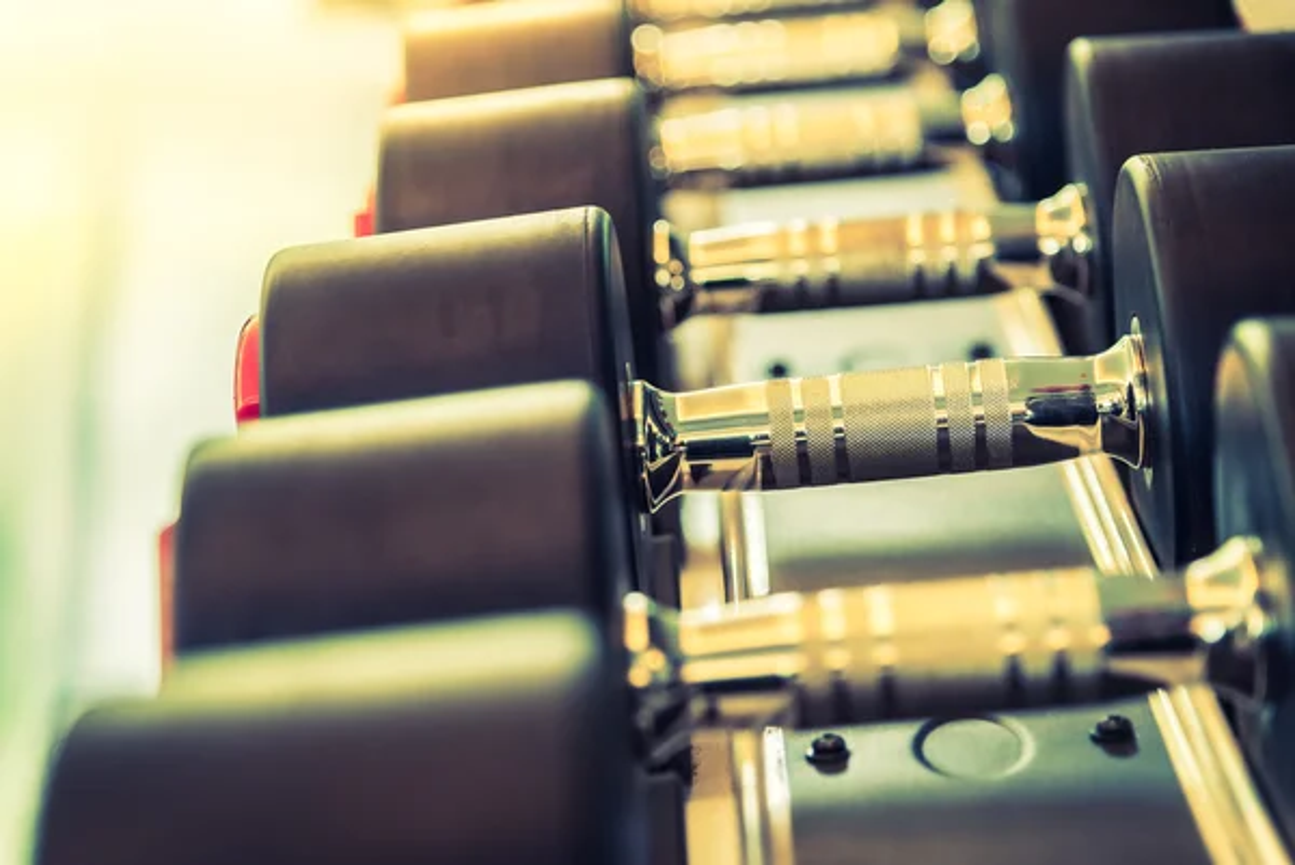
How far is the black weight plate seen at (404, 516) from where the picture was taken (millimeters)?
About 550 mm
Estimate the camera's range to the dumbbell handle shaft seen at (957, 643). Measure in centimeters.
About 54.8 cm
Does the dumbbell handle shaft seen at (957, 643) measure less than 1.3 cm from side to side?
No
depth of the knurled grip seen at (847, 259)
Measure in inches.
About 27.8 in
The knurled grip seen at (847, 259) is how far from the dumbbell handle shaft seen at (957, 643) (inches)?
About 7.2 in
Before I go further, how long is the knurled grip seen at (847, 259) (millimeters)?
About 84 mm
